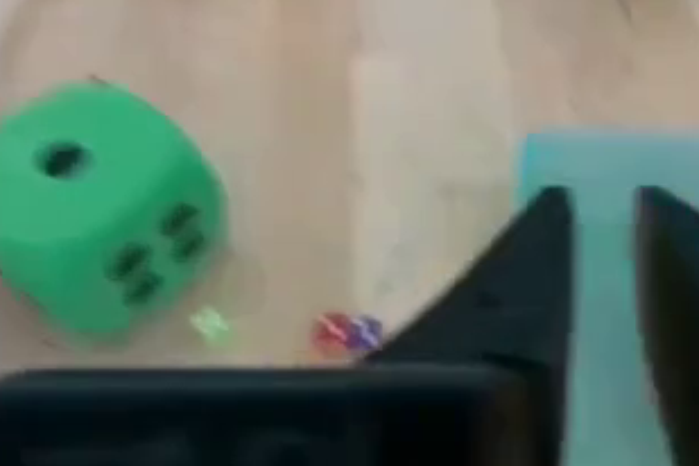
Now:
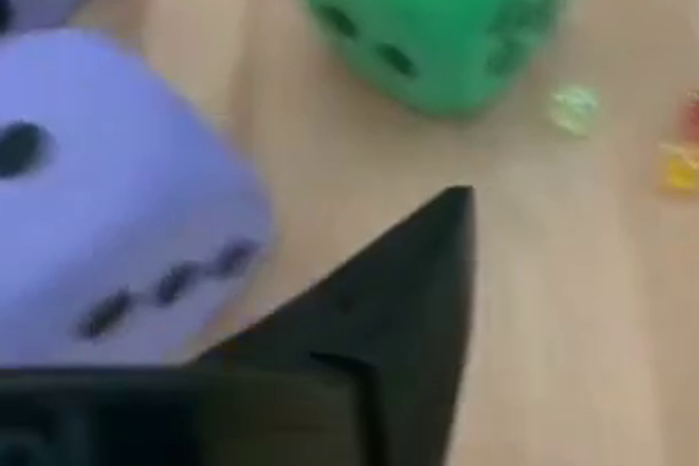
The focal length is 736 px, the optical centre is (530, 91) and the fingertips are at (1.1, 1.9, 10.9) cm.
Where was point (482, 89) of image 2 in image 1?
[126, 316]
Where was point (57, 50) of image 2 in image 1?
out of view
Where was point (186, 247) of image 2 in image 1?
out of view
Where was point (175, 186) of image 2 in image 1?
out of view
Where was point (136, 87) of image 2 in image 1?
out of view
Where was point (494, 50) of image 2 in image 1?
[129, 286]
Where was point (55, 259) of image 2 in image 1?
out of view
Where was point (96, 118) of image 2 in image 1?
out of view
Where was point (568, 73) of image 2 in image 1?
[220, 294]
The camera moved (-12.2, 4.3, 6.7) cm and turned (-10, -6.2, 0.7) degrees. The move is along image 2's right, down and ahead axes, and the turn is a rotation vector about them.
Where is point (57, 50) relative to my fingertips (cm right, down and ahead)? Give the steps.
Same point in image 1: out of view, so can't triangulate
Estimated depth ~ 20.5 cm
Right of the camera = (x - centre x) * depth / focal length = (57 - 530) * 20.5 / 736 = -13.2 cm
Down from the camera = (y - centre y) * depth / focal length = (50 - 91) * 20.5 / 736 = -1.1 cm
Offset = (right, down, depth) - fingertips = (-13.2, -1.1, 20.5) - (1.1, 1.9, 10.9) = (-14.3, -3.0, 9.6) cm
Is that point where the fingertips would close? no
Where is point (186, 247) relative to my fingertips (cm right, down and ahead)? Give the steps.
Same point in image 1: out of view, so can't triangulate
Estimated depth ~ 20.9 cm
Right of the camera = (x - centre x) * depth / focal length = (186 - 530) * 20.9 / 736 = -9.8 cm
Down from the camera = (y - centre y) * depth / focal length = (247 - 91) * 20.9 / 736 = 4.4 cm
Offset = (right, down, depth) - fingertips = (-9.8, 4.4, 20.9) - (1.1, 1.9, 10.9) = (-10.9, 2.5, 10.0) cm
Is that point where the fingertips would close? no
